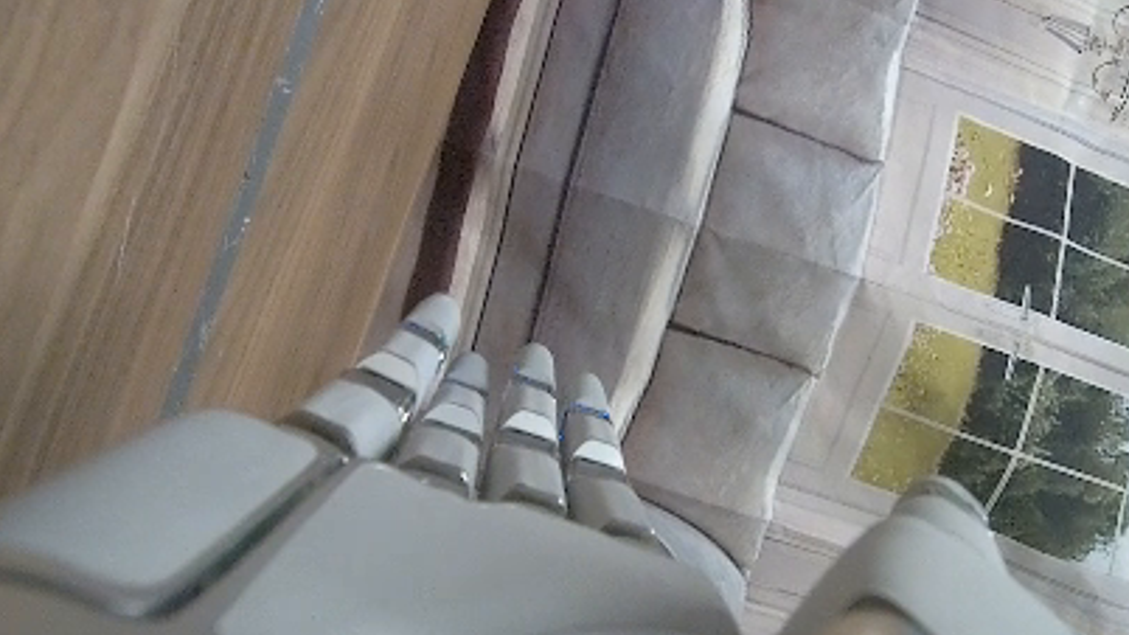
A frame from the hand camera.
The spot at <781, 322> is 34.4 cm above the table.
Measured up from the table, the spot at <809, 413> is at 40.6 cm.
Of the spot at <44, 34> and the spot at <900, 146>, the spot at <900, 146> is higher.
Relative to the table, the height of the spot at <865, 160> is 36.3 cm.
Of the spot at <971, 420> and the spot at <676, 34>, the spot at <676, 34> is lower.
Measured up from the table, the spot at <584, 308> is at 17.1 cm.
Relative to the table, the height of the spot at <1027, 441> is 59.5 cm.
